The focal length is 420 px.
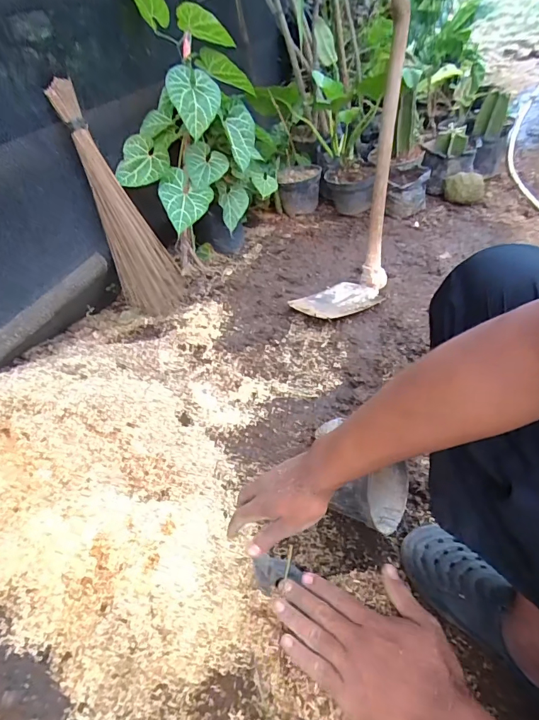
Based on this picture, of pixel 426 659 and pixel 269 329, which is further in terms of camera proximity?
pixel 269 329

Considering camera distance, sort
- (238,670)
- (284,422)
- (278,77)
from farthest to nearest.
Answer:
(278,77)
(284,422)
(238,670)

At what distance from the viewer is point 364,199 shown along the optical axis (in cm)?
156.9

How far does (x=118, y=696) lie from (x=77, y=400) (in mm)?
440

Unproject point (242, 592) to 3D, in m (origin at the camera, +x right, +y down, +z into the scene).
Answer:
(-0.038, 0.334, 0.604)

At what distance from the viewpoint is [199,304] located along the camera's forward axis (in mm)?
1225

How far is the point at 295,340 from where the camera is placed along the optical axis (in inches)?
42.02

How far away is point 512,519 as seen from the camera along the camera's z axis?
13.85 inches

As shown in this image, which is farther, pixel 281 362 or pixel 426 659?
pixel 281 362

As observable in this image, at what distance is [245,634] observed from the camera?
22.78 inches

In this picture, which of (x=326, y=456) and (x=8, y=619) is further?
(x=8, y=619)

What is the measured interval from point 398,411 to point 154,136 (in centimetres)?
119.1

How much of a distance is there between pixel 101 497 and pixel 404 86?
4.837 ft

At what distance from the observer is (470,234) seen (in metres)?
1.362

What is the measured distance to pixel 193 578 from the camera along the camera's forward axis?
590mm

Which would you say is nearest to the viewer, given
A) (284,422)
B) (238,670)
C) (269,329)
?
(238,670)

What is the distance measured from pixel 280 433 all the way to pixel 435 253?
2.764ft

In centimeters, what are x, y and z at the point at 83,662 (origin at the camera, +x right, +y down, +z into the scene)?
(-25.4, 41.3, 57.4)

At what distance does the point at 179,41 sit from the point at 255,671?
1453mm

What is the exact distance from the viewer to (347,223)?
5.100 feet

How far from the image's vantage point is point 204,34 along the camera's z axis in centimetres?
119.9

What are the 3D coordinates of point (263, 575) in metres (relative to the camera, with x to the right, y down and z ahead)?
(-0.008, 0.301, 0.586)

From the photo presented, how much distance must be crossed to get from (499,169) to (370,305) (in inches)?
47.37
